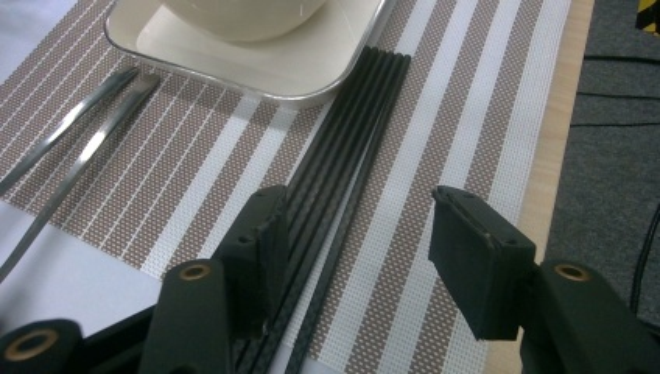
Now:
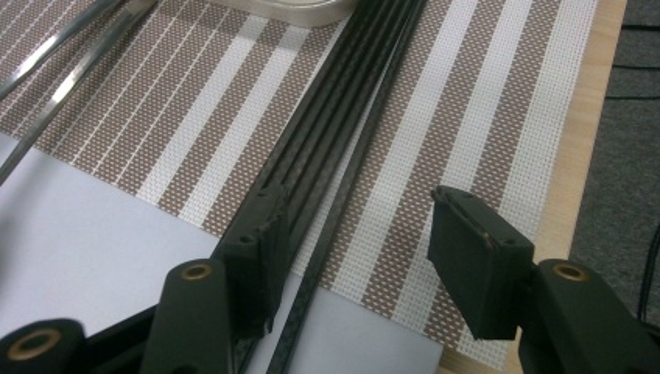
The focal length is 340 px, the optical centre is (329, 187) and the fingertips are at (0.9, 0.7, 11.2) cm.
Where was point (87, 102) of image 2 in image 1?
[95, 177]
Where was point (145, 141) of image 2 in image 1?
[148, 216]
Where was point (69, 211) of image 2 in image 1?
[78, 284]
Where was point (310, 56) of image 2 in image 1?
[298, 136]
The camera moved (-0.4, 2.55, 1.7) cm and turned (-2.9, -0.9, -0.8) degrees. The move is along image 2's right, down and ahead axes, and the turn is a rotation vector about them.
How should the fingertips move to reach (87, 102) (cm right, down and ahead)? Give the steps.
Match in image 1: (95, 177)
Lens distortion: small
With the camera's turn undone = (95, 177) rotated by (2.9, 0.9, 0.8) degrees = (102, 157)
Disparity in y = 157 - 102 = 55 px
Pixels from centre = 157 - 187 = -30 px
Depth = (focal length × move down - pixels from centre × move ahead) / disparity = (340 × 2.55 - (-30) × 1.7) / 55 = (867 - (-51)) / 55 = 918 / 55 = 16.7 cm
Right of the camera = (x - centre x) × depth / focal length = (87 - 329) × 16.7 / 340 = -11.9 cm
Down from the camera = (y - centre y) × depth / focal length = (102 - 187) × 16.7 / 340 = -4.2 cm
Offset = (right, down, depth) - fingertips = (-11.9, -4.2, 16.7) - (0.9, 0.7, 11.2) = (-12.8, -4.9, 5.5) cm
If I closed now, would that point be between the fingertips? no
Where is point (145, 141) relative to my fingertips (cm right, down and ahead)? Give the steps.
Match in image 1: (148, 216)
Lens distortion: small
With the camera's turn undone = (148, 216) rotated by (2.9, 0.9, 0.8) degrees = (155, 196)
Disparity in y = 196 - 141 = 55 px
Pixels from centre = 196 - 187 = 9 px
Depth = (focal length × move down - pixels from centre × move ahead) / disparity = (340 × 2.55 - 9 × 1.7) / 55 = (867 - 15.3) / 55 = 851.7 / 55 = 15.5 cm
Right of the camera = (x - centre x) × depth / focal length = (145 - 329) × 15.5 / 340 = -8.4 cm
Down from the camera = (y - centre y) × depth / focal length = (141 - 187) × 15.5 / 340 = -2.1 cm
Offset = (right, down, depth) - fingertips = (-8.4, -2.1, 15.5) - (0.9, 0.7, 11.2) = (-9.3, -2.8, 4.3) cm
If I closed now, would that point be between the fingertips? no
